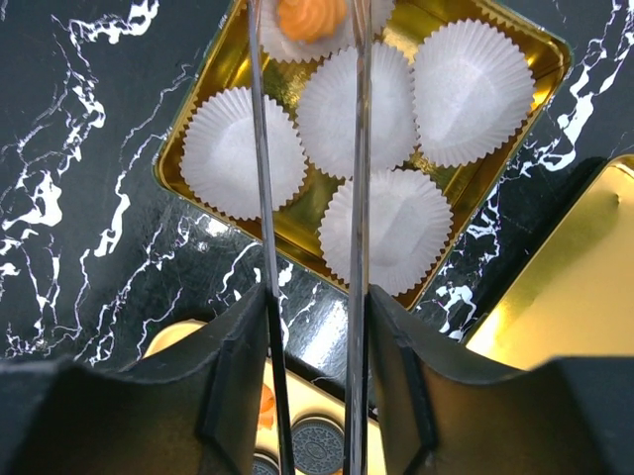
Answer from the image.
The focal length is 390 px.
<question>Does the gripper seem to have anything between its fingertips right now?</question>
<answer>I can't tell; the tips are out of view.</answer>
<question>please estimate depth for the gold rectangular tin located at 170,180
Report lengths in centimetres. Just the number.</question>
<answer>22.7</answer>
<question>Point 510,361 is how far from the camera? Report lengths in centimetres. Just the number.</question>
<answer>27.3</answer>
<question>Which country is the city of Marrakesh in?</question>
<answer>Marrakesh is in Morocco.</answer>
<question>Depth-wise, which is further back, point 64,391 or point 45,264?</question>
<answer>point 45,264</answer>
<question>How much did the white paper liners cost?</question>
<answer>I can't tell what the paper liners cost from a photo.</answer>
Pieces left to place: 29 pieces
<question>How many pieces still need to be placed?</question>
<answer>29 pieces</answer>
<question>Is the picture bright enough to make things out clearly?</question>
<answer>Yes, it's well lit.</answer>
